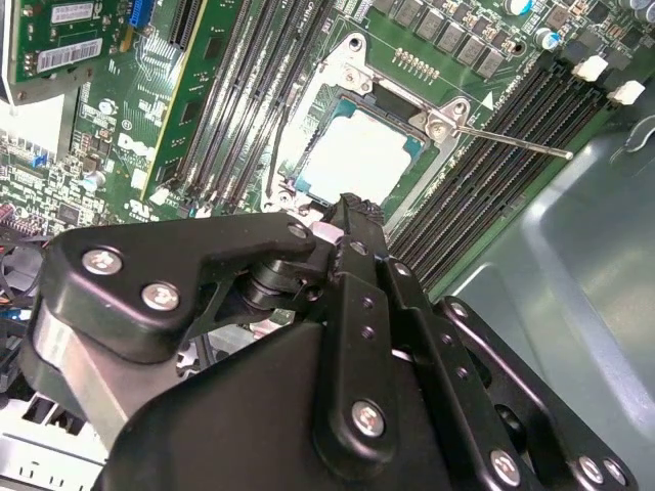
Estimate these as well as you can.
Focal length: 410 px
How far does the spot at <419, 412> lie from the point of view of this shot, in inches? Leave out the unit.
3.1
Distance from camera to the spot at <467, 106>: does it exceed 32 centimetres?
No
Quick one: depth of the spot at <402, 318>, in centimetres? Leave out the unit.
10.4
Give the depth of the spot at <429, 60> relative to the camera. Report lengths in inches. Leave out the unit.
7.0
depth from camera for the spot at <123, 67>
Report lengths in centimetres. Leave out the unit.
18.7
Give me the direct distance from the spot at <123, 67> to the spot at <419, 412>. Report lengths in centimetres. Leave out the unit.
19.4
